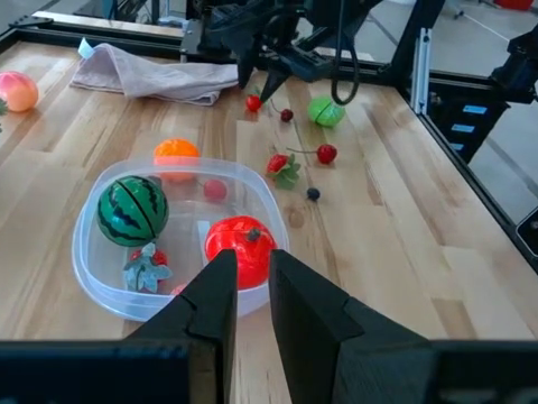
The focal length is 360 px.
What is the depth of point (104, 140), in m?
0.46
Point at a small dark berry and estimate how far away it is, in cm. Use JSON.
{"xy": [314, 194], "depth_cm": 41.6}
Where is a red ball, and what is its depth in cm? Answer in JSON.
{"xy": [251, 104], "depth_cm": 56.3}
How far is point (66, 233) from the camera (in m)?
0.34
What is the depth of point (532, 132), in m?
2.53
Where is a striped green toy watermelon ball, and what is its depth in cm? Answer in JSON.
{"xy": [131, 212], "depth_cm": 29.2}
